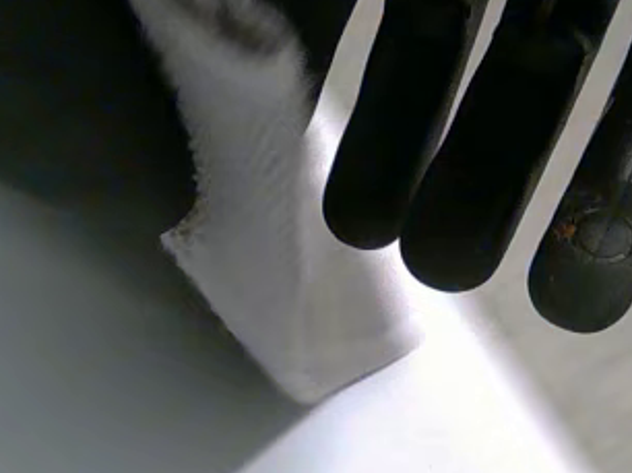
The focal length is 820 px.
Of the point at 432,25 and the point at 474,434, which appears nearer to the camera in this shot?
the point at 432,25

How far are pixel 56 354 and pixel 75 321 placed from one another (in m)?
0.017

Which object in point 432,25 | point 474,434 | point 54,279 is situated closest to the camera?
point 432,25

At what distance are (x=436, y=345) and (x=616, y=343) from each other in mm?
153

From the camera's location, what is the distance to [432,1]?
14.0 centimetres

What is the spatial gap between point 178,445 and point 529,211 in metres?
0.390

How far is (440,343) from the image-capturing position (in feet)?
1.651

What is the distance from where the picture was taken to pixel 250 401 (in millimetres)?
294

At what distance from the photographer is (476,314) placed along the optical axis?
59.8 cm

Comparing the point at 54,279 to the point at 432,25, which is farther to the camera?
the point at 54,279

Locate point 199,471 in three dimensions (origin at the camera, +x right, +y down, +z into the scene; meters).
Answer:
(-0.036, 0.073, 0.249)

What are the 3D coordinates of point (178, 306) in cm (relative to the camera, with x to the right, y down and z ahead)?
(-5.0, 2.6, 29.6)

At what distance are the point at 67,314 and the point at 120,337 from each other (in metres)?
0.020

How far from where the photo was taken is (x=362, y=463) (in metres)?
0.332

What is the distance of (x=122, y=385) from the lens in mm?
247

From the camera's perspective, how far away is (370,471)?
0.332 meters

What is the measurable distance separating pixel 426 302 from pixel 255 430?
267 mm

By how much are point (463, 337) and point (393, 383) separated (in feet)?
0.519

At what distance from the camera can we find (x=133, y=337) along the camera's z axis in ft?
0.870

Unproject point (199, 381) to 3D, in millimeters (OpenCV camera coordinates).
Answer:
(-40, 50, 279)

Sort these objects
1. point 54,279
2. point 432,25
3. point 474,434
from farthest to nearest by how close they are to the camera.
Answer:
1. point 474,434
2. point 54,279
3. point 432,25

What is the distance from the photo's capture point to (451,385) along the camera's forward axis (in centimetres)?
47.1
